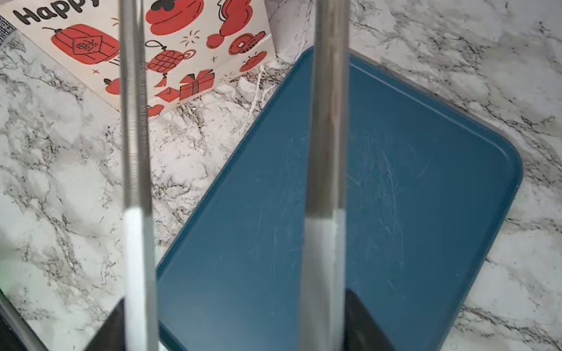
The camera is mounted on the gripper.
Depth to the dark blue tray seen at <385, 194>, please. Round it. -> About 46 centimeters from the camera.
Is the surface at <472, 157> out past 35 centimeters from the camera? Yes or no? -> Yes
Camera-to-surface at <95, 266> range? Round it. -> The depth is 47 centimeters.
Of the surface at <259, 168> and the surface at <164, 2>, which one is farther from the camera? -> The surface at <259, 168>, I'd say.
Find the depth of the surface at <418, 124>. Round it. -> 47 centimeters, roughly.
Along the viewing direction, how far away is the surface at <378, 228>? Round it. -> 45 centimeters.
